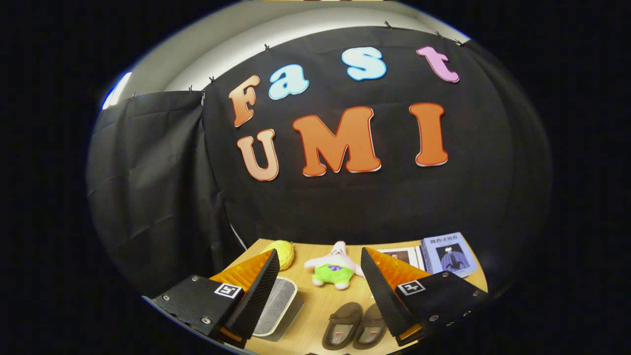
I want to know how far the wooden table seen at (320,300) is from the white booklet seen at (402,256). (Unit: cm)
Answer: 36.9 cm
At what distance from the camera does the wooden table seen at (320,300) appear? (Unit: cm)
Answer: 42.1 cm
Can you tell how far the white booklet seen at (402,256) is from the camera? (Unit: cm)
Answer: 52.6 cm
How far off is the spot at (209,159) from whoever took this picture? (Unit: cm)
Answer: 101.9 cm
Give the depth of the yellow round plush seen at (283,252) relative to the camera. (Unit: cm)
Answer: 62.0 cm
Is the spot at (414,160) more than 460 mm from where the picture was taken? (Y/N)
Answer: Y
